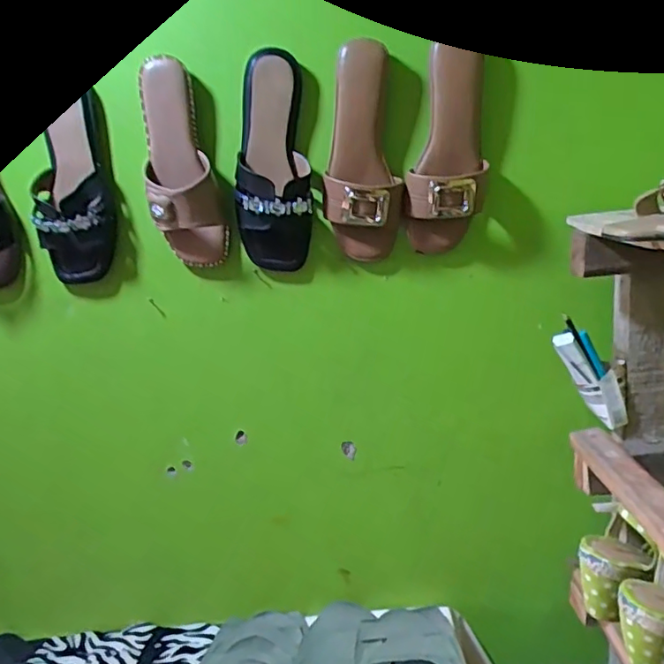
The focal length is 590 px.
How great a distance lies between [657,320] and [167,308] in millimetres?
637

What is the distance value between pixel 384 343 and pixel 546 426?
10.14 inches

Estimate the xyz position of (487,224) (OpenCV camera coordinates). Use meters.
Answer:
(0.200, -0.137, 0.762)

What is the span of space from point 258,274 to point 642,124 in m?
0.520

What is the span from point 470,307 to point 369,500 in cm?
32.0

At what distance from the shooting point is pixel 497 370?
821 millimetres

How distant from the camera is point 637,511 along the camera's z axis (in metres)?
0.585

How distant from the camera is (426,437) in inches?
33.65

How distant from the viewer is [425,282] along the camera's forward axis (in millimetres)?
788

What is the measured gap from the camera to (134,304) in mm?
794

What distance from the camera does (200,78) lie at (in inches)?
28.85

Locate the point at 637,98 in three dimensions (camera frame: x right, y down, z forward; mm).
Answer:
(377, -289, 736)

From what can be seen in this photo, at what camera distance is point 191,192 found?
28.26 inches

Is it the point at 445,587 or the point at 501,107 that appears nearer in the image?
the point at 501,107

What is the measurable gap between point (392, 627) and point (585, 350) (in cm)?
48.4

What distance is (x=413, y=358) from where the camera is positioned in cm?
82.0

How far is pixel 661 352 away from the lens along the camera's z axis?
73.8 centimetres

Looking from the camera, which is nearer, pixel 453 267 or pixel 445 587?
pixel 453 267

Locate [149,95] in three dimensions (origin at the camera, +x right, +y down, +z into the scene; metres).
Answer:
(-0.228, -0.296, 0.744)

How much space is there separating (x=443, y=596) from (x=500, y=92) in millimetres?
716
